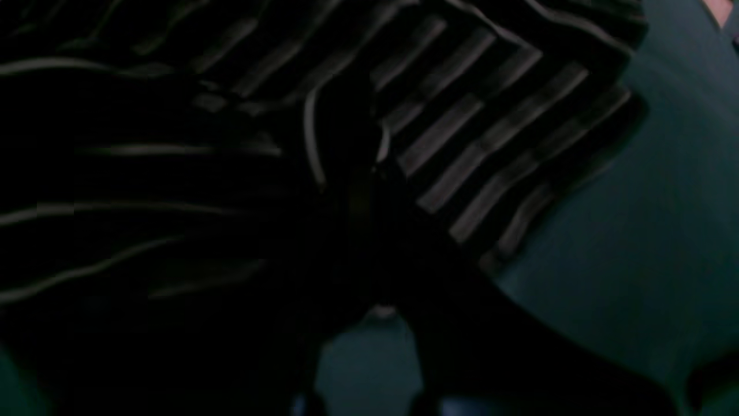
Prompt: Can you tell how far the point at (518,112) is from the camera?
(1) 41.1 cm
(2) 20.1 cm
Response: 2

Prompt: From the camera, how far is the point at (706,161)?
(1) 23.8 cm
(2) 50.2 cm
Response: 1

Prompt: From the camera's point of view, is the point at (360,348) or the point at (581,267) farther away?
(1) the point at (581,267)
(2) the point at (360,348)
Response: 1

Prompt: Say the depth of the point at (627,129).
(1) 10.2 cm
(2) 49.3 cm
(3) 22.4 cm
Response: 3

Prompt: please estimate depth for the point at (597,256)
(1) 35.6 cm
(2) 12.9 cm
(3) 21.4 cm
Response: 3

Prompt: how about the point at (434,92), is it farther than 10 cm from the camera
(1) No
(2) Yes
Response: 2

